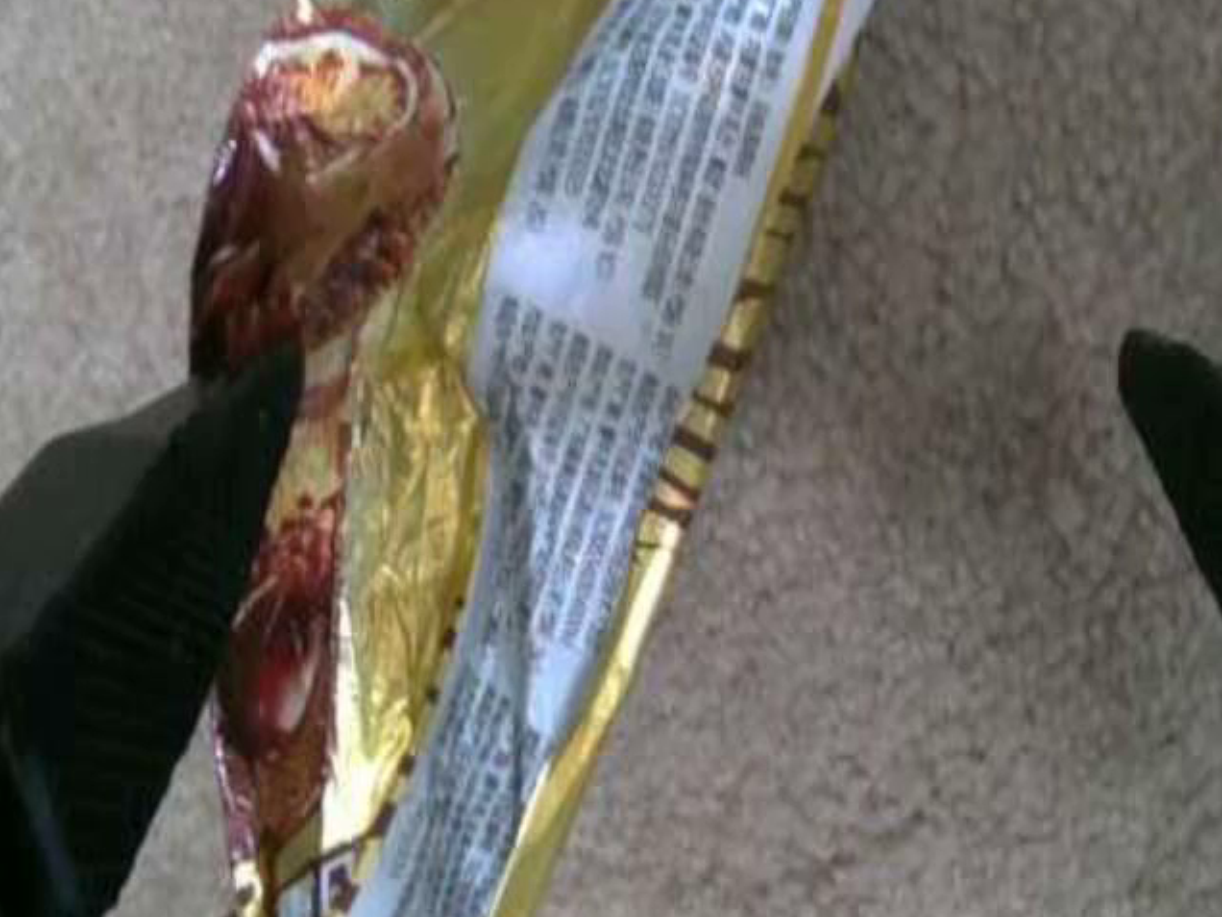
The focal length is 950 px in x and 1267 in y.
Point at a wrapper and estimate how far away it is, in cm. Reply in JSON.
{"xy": [523, 150], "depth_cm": 12.5}
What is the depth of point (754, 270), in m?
0.121
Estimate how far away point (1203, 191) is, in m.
0.126
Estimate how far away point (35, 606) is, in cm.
7.4
